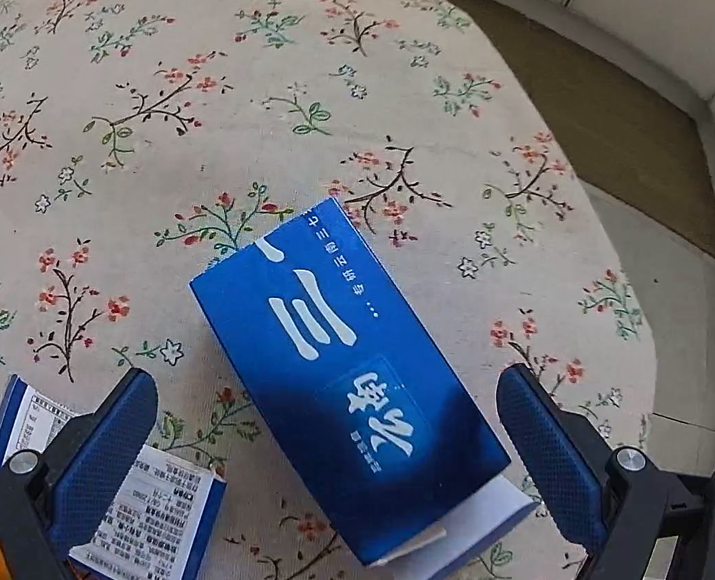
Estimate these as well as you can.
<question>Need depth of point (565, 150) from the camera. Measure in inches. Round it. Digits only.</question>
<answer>23</answer>
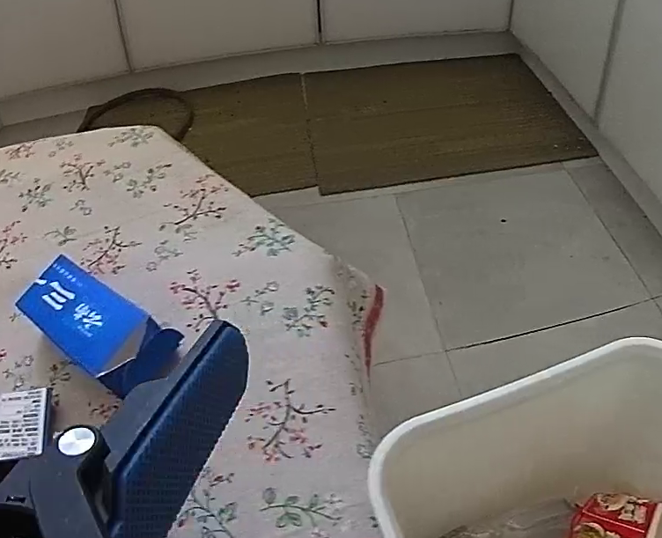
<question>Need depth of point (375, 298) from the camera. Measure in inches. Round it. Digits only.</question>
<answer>18</answer>
